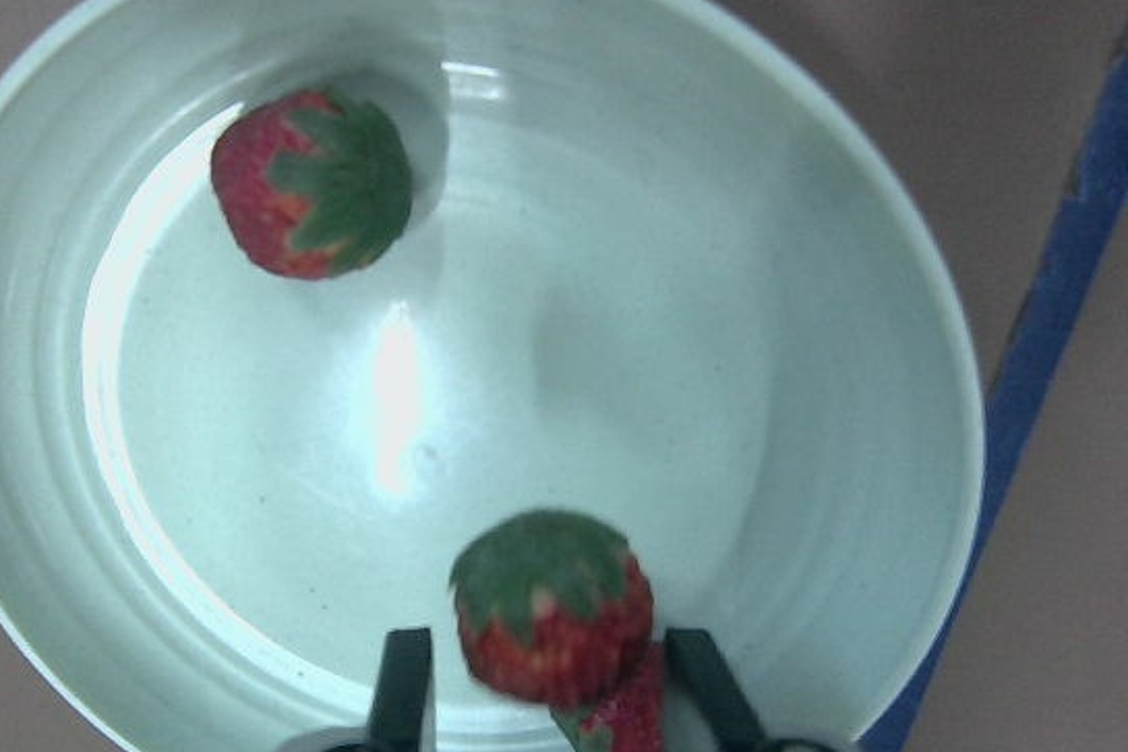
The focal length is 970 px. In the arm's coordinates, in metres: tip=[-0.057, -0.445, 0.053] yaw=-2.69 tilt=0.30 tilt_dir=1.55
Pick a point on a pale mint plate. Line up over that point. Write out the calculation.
Pale mint plate: pixel (661, 309)
Going straight down, the gripper lands at: (563, 609)
Gap right in the picture ≈ 0.014 m
Gap up in the picture ≈ 0.050 m
Picture right, in the arm's axes = (cos(yaw), sin(yaw)) = (cos(-2.69), sin(-2.69)) = (-0.900, -0.436)
Picture up, in the arm's axes = (-sin(yaw), cos(yaw)) = (0.436, -0.900)
Move = gap right * picture right + gap up * picture up = 0.014 * (-0.900, -0.436) + 0.050 * (0.436, -0.900) = (0.009, -0.051) m
New position = tip + move = (-0.057, -0.445) + (0.009, -0.051) = (-0.048, -0.496) m
Length of the move = sqrt(0.009^2 + (-0.051)^2) = 0.052 m
Already lined up (within 0.02 m)? 0.052 >= 0.02, so no
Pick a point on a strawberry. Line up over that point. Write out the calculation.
Strawberry: pixel (311, 170)
Going straight down, the gripper lands at: (563, 609)
Gap right in the picture ≈ -0.041 m
Gap up in the picture ≈ 0.079 m
Picture right, in the arm's axes = (cos(yaw), sin(yaw)) = (cos(-2.69), sin(-2.69)) = (-0.900, -0.436)
Picture up, in the arm's axes = (-sin(yaw), cos(yaw)) = (0.436, -0.900)
Move = gap right * picture right + gap up * picture up = -0.041 * (-0.900, -0.436) + 0.079 * (0.436, -0.900) = (0.071, -0.053) m
New position = tip + move = (-0.057, -0.445) + (0.071, -0.053) = (0.014, -0.498) m
Length of the move = sqrt(0.071^2 + (-0.053)^2) = 0.089 m
Already lined up (within 0.02 m)? 0.089 >= 0.02, so no
